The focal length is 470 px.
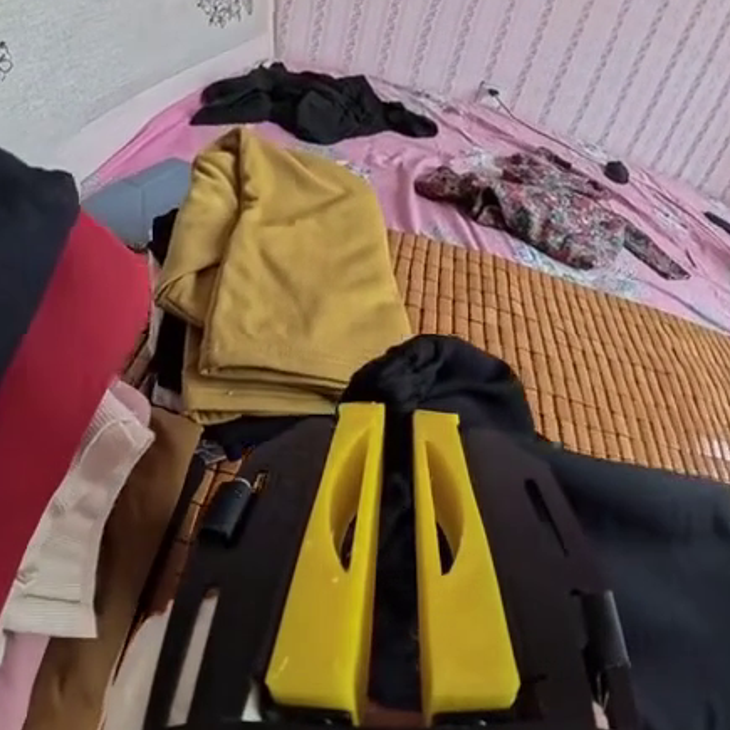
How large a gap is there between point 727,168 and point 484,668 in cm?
220.2

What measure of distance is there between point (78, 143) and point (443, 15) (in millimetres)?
1265

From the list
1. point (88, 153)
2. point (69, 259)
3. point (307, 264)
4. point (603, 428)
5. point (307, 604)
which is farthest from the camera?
point (88, 153)

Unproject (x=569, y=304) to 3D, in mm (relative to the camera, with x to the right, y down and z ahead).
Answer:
(324, -101, 705)

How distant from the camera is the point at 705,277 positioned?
0.937m

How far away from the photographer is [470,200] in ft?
2.735

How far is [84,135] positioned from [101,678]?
782 mm

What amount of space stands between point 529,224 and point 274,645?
86.3 centimetres

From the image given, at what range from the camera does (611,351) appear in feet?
2.112

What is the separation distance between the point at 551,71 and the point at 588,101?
0.593 feet

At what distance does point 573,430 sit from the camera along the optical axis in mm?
516

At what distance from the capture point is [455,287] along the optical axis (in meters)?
0.670

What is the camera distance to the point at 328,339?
14.74 inches

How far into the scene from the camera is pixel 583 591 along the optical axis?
0.224 ft

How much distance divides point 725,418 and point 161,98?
122.4 centimetres

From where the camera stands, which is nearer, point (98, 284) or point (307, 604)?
point (307, 604)

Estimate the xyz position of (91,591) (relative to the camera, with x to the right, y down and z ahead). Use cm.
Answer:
(-16.8, 13.1, 23.8)

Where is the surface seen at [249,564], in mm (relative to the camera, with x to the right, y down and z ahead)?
(-21, 34, 76)

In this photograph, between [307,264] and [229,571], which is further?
[307,264]

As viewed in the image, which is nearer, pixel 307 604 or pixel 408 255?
pixel 307 604

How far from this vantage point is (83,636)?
0.219m

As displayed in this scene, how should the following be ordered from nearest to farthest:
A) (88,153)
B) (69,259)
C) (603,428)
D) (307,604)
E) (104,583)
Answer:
1. (307,604)
2. (69,259)
3. (104,583)
4. (603,428)
5. (88,153)

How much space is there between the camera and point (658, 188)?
4.314ft
